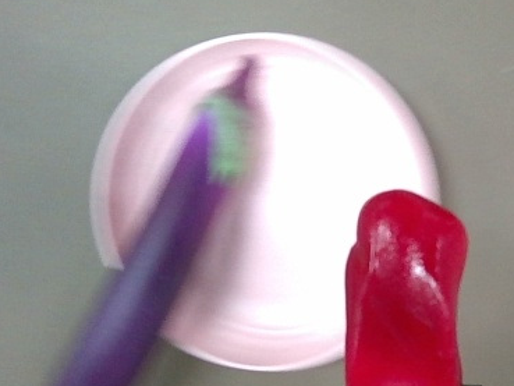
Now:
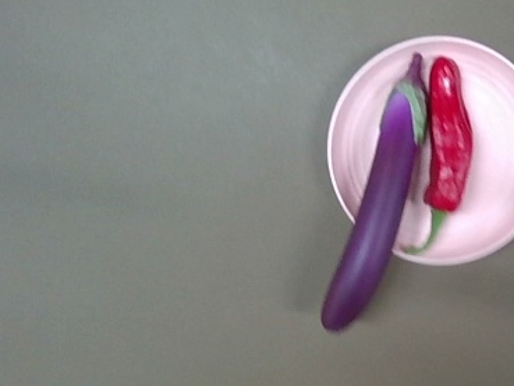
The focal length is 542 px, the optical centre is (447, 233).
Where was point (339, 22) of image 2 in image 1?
[155, 5]
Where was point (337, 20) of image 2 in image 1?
[154, 1]
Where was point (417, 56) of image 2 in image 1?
[247, 63]
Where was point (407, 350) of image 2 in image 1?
out of view
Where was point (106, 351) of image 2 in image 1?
out of view
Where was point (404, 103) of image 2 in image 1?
[207, 124]
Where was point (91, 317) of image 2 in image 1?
out of view
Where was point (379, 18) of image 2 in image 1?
[212, 6]
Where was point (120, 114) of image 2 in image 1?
out of view
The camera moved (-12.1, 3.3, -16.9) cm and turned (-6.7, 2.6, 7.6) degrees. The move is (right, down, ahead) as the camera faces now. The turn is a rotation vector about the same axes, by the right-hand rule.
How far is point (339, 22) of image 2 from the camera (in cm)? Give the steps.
Match in image 1: (155, 5)
Lens distortion: small
With the camera's turn undone = (155, 5) rotated by (6.7, -2.6, -7.6) degrees = (70, -34)
Disparity in x = 70 - 339 = -269 px
Pixels from centre = 70 - 447 = -377 px
Depth = (focal length * move right - pixels from centre * move ahead) / disparity = (542 * (-12.1) - (-377) * (-16.9)) / (-269) = (-6558.2 - 6371.3) / (-269) = -12929.5 / (-269) = 48.1 cm
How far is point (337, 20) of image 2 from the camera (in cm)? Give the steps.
Match in image 1: (154, 1)
Lens distortion: small
With the camera's turn undone = (154, 1) rotated by (6.7, -2.6, -7.6) degrees = (68, -39)
Disparity in x = 68 - 337 = -269 px
Pixels from centre = 68 - 447 = -379 px
Depth = (focal length * move right - pixels from centre * move ahead) / disparity = (542 * (-12.1) - (-379) * (-16.9)) / (-269) = (-6558.2 - 6405.1) / (-269) = -12963.3 / (-269) = 48.2 cm
